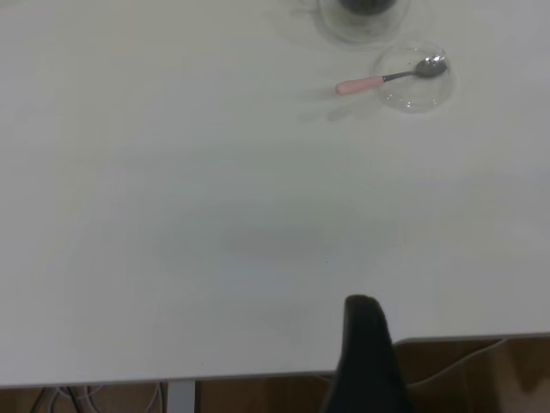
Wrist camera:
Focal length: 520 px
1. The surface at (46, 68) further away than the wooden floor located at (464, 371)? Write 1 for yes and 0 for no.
0
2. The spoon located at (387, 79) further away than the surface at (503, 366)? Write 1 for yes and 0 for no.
0
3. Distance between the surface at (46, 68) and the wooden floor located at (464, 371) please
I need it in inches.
41.0 inches
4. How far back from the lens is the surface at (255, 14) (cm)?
The camera is 62.3 centimeters from the surface at (255, 14).
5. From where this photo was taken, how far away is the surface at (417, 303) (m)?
Its depth is about 0.476 meters.
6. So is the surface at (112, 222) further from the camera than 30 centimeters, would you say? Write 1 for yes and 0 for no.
1
